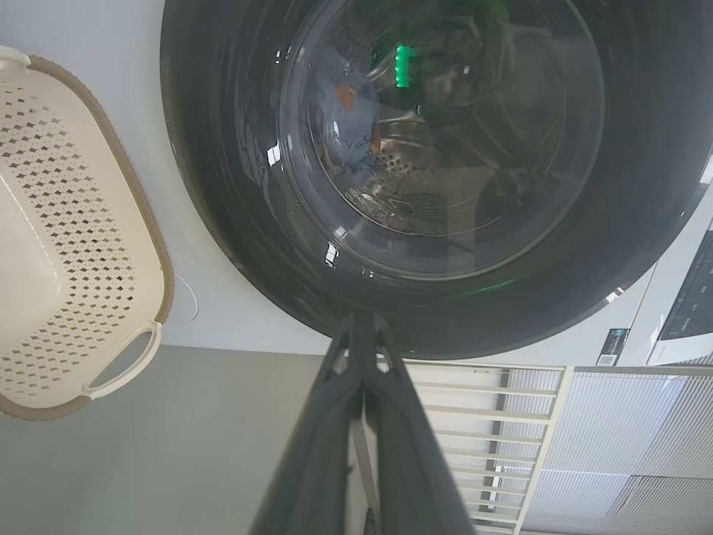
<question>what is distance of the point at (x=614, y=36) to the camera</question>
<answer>Roughly 247 mm from the viewpoint.</answer>
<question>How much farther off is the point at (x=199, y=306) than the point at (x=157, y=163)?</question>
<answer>Roughly 113 mm farther from the camera.</answer>
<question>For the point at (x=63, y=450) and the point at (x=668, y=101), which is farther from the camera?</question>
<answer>Probably the point at (x=63, y=450).</answer>
